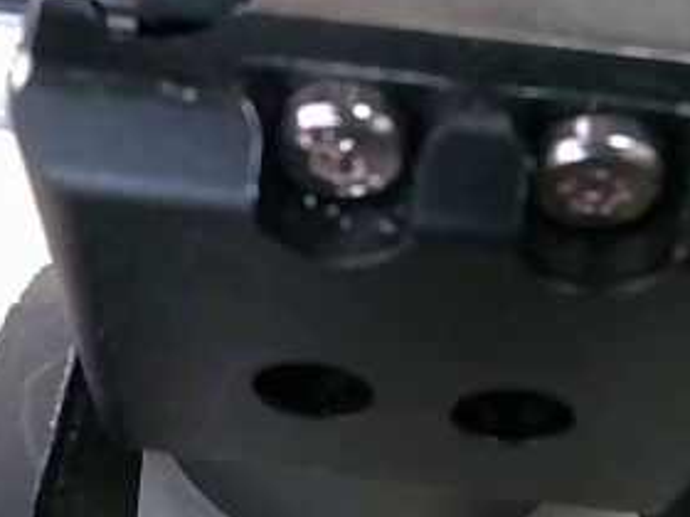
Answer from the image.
What's the distance from my viewpoint to the spot at (400, 471)? In inches, please. Tell me briefly.
Answer:
Somewhere near 2.4in.
If I'm looking through this camera, how far away is the spot at (198, 486)? In inches, please. Tell me briefly.
Answer:
It's roughly 3.7in from the lens.
How far is the spot at (1, 449) from where the picture was taken? In inches, please. Tell me briefly.
Answer:
I'd say 2.5in.
How far into the scene is the spot at (25, 338), counting from the camera? In inches, please. Tell me briefly.
Answer:
The depth is 2.7in.
